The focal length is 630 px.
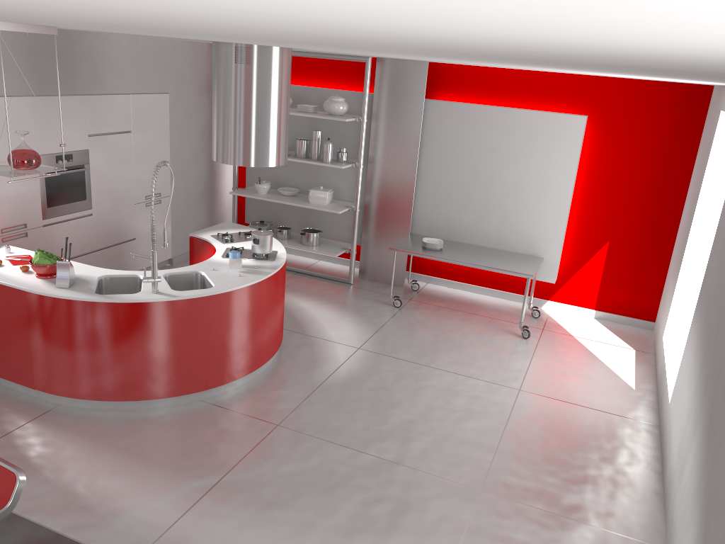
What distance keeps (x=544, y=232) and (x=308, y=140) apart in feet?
9.29

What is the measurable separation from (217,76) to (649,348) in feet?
16.2

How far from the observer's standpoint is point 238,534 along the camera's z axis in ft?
11.5

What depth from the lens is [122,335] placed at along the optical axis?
4359mm

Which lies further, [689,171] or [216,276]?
[689,171]

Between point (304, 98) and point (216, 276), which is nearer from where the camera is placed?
point (216, 276)

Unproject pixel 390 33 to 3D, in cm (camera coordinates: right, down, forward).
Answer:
(5, -41, 108)

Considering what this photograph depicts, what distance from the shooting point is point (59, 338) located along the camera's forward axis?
437 cm

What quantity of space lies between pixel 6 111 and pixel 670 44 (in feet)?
14.2

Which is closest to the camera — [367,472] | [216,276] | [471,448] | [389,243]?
[367,472]

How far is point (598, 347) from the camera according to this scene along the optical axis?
6.36 metres

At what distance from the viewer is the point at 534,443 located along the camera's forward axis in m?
4.62

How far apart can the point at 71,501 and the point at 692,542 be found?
3360 millimetres

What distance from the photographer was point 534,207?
6789 mm

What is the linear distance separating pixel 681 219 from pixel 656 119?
106cm

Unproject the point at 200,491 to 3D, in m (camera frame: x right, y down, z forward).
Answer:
(-0.98, 1.33, 3.82)

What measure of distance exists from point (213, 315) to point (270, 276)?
631 mm

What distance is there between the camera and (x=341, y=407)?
487 centimetres

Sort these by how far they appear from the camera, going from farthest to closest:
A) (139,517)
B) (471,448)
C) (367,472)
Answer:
(471,448) → (367,472) → (139,517)

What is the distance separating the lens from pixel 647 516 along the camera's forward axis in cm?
393

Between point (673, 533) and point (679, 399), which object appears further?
point (679, 399)

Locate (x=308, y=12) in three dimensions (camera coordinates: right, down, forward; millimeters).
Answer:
(-63, -300, 727)

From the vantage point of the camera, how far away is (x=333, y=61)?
24.8ft
